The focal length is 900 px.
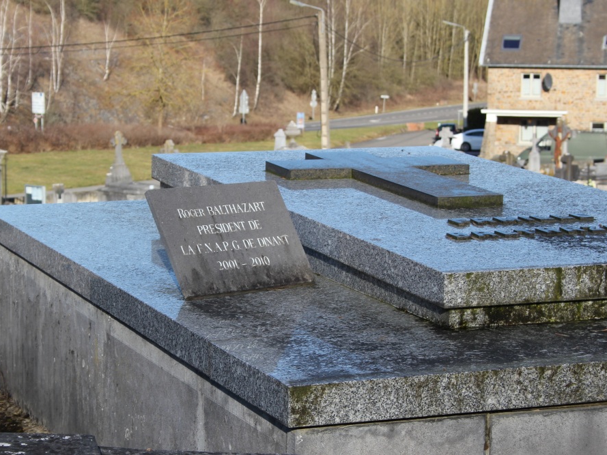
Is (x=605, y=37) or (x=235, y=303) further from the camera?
(x=605, y=37)

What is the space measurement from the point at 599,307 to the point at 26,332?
392cm

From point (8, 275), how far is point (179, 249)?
2.56 metres

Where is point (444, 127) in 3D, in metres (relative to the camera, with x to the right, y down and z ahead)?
(5.63, -3.97, 35.93)

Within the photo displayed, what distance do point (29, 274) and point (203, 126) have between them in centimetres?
4077

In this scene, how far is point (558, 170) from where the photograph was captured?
72.6ft

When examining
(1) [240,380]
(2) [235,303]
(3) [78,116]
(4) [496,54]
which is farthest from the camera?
(3) [78,116]

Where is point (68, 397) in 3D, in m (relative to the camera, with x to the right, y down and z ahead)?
(-1.47, 1.06, 5.67)

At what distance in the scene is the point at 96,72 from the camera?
51827mm

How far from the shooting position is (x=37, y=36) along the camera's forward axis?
50.3 meters

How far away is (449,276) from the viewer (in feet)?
13.4

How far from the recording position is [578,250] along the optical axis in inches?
185

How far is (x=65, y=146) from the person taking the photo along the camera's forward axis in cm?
3954

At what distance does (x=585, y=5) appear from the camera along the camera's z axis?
39.2m

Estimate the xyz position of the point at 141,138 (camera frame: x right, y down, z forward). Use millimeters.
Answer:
(-7552, -4175, 42206)

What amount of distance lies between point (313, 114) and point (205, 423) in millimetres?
53880

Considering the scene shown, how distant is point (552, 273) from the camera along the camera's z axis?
426 cm

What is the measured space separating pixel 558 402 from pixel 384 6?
69.4 m

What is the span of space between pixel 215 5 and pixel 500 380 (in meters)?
63.0

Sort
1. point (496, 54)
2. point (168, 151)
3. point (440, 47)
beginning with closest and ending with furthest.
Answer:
point (168, 151) → point (496, 54) → point (440, 47)

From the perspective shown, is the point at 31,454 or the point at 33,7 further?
the point at 33,7

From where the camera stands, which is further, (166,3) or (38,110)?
(166,3)

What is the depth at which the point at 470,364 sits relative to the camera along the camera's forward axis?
12.1ft
